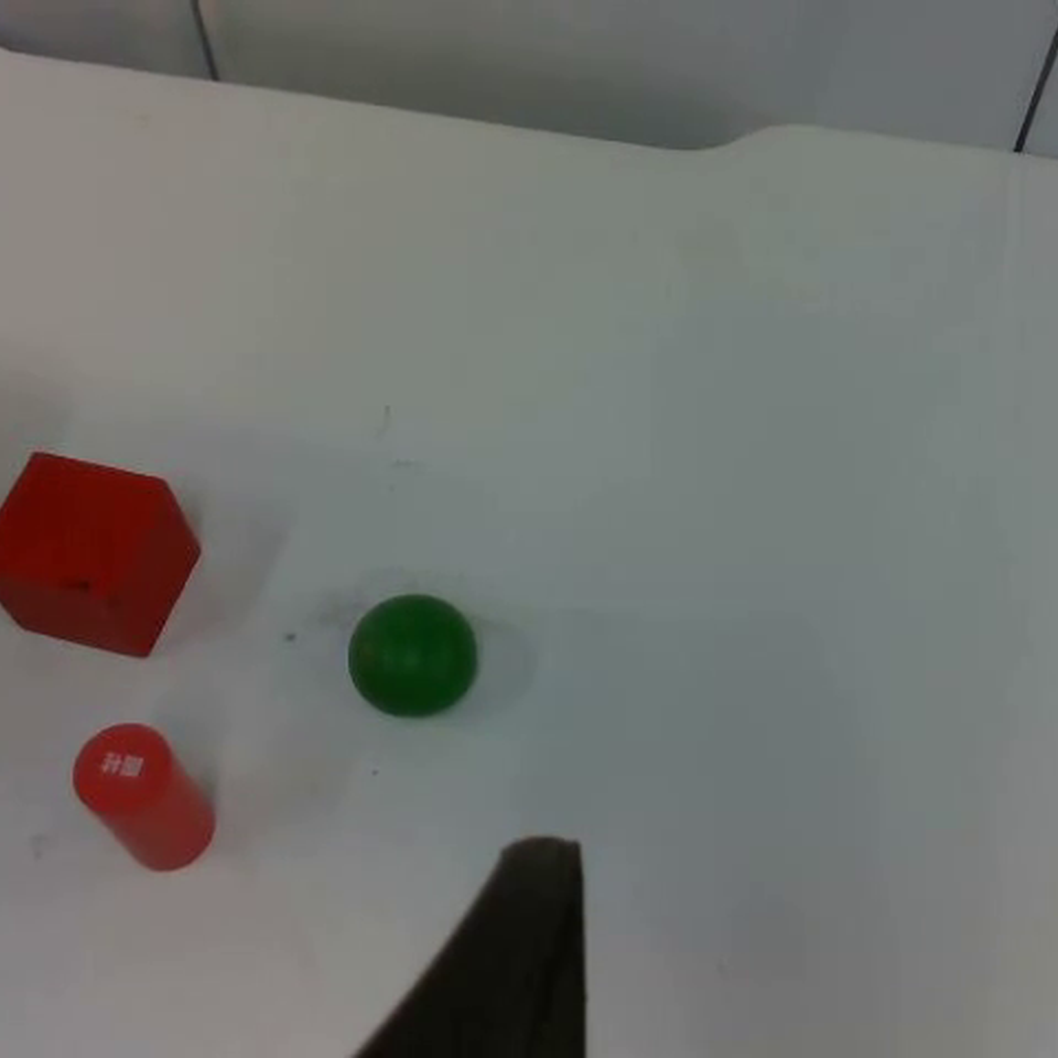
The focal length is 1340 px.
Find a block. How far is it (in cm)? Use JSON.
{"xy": [87, 552], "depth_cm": 45.2}
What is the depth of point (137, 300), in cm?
57.7
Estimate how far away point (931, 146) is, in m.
0.65
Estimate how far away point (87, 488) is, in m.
0.47
